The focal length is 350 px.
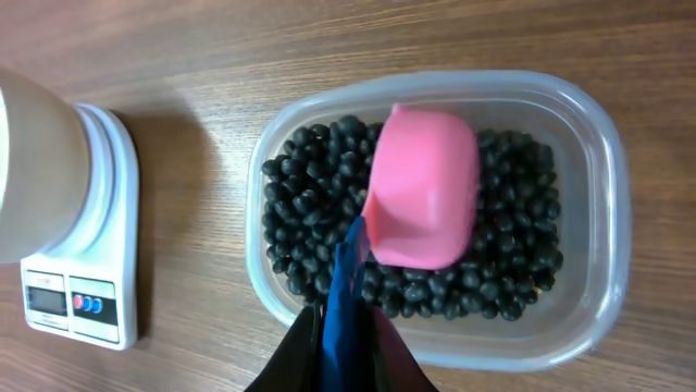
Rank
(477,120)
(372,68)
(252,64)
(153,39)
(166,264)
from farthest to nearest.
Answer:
(153,39), (166,264), (252,64), (372,68), (477,120)

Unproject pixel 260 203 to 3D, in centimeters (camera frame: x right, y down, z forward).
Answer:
(-4.2, 0.4, 17.8)

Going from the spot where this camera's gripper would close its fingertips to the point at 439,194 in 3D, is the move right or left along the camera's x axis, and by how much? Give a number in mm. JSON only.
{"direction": "right", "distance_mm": 37}

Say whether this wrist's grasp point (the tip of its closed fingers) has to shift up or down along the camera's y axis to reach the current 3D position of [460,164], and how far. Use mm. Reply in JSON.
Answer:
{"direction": "up", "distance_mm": 47}

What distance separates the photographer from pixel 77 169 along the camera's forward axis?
0.893 feet

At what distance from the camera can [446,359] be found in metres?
0.145

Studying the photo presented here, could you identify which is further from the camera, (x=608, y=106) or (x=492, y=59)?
(x=492, y=59)

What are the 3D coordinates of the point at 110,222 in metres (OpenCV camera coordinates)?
(-0.200, 0.023, 0.299)

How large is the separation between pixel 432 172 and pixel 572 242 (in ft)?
0.256

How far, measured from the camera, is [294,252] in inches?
6.84

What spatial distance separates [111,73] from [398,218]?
13.89 inches

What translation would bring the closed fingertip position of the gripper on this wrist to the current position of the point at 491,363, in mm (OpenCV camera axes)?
(58, 31, 43)

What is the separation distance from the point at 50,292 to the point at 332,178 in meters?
0.339

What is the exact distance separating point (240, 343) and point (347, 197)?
0.172 m

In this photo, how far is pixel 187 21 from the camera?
30.8 cm

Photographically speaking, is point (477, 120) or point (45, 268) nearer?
point (477, 120)

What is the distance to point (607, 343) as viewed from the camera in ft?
0.585

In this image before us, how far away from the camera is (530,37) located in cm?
19.9

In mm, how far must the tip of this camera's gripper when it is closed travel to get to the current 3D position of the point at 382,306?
75

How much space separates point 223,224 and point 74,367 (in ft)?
0.787

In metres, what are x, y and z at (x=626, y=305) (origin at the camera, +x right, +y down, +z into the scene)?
(0.142, 0.055, 0.175)

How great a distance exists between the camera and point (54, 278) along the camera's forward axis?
33.1 centimetres

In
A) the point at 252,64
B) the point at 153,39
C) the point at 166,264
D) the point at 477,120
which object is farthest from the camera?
the point at 153,39

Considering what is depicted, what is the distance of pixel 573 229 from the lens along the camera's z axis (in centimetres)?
15.7

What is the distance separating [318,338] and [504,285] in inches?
4.63

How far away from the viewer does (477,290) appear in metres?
0.165

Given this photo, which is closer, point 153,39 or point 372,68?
point 372,68
